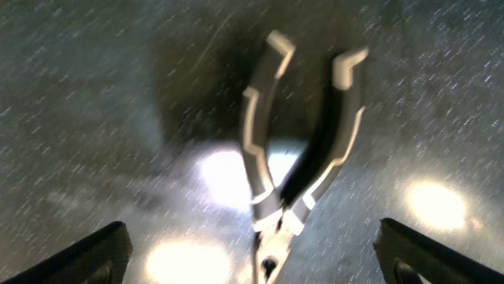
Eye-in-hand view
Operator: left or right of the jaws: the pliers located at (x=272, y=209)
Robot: right
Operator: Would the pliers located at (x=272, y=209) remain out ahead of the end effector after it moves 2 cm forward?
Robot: yes
